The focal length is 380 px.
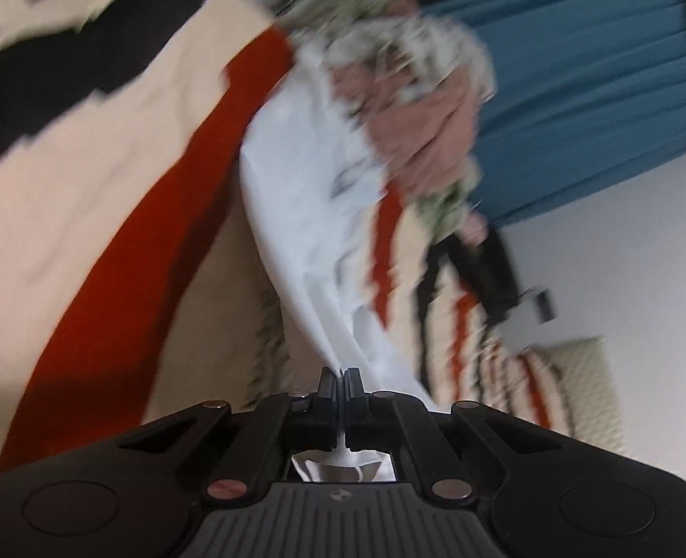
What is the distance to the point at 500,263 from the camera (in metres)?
2.102

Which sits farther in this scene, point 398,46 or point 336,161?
point 398,46

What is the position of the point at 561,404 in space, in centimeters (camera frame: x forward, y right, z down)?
(137.1, 92.3, 52.5)

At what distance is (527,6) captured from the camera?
127.4 cm

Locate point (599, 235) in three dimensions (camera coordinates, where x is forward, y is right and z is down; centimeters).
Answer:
(191.4, 152.5, -26.6)

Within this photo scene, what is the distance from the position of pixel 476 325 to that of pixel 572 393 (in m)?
0.824

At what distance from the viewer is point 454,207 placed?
1638 millimetres

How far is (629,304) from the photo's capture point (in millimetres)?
1588

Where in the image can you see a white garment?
(301, 195)

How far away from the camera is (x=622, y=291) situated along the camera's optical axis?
1652 mm

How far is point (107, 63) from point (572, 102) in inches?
82.92

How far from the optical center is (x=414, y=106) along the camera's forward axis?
120.0cm

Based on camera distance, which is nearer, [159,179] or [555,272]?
[159,179]

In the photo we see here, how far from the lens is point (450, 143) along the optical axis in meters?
1.330

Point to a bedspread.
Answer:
[79,195]

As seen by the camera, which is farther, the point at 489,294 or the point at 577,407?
the point at 489,294

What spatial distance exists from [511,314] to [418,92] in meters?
1.365

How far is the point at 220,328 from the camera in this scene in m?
0.318

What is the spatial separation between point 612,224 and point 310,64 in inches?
83.52
